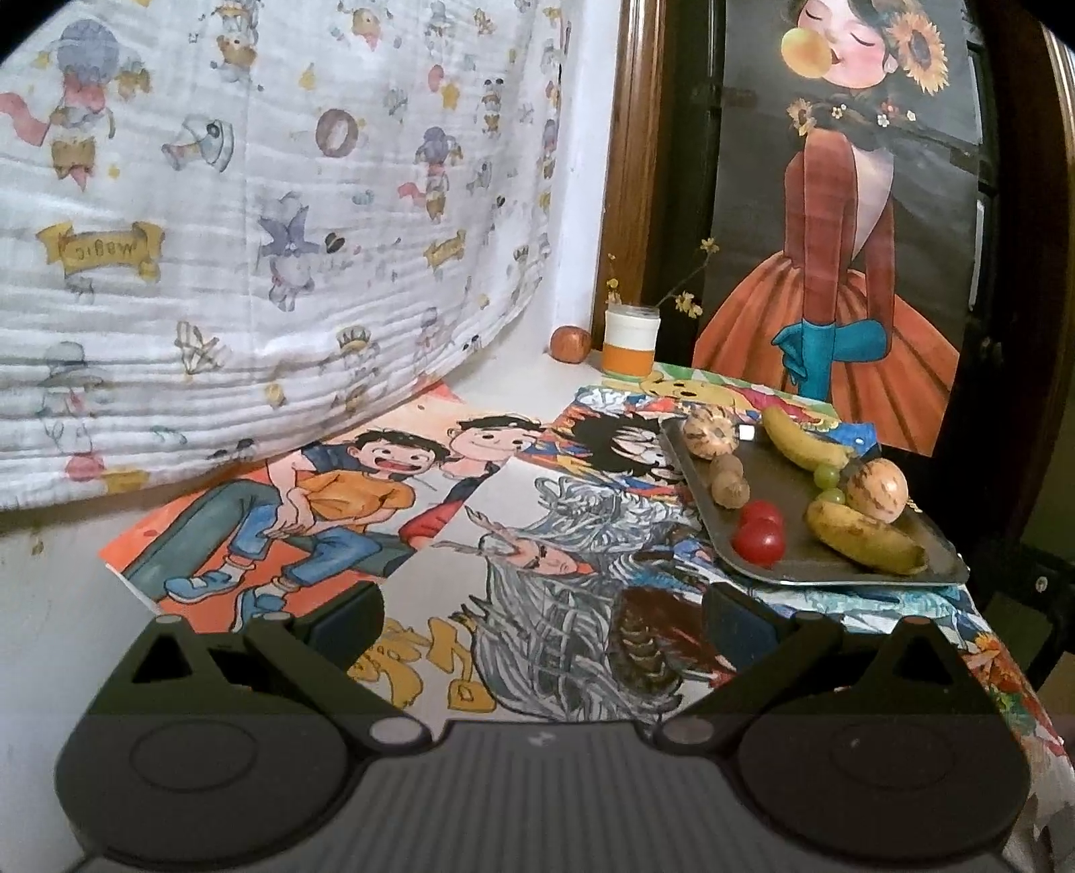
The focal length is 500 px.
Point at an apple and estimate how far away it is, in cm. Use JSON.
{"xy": [570, 344], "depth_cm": 76.3}
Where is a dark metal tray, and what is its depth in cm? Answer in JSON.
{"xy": [793, 471], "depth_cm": 43.1}
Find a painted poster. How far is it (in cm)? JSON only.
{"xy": [840, 236], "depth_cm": 78.9}
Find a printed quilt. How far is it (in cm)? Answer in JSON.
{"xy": [256, 202], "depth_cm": 21.8}
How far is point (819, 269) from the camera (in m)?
0.831
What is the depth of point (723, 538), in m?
0.279
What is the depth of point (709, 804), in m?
0.044
